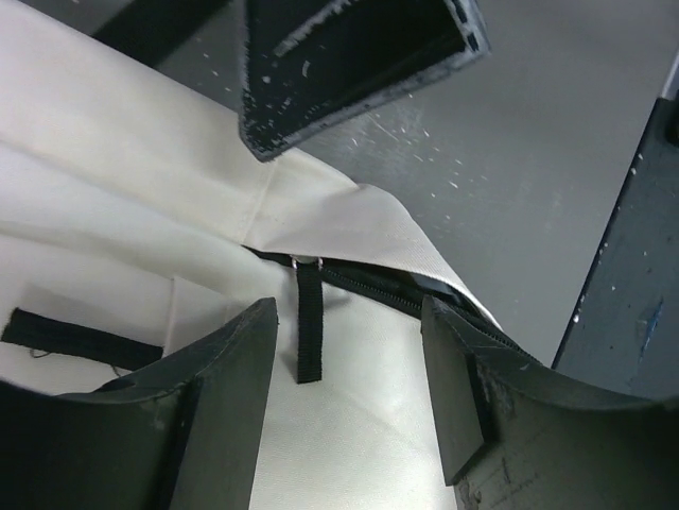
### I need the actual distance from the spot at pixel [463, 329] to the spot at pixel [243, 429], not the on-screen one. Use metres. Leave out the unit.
0.062

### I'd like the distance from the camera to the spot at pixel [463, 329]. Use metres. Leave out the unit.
0.109

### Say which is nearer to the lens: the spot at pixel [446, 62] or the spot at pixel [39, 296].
spot at pixel [446, 62]

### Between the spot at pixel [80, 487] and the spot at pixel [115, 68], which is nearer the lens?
spot at pixel [80, 487]

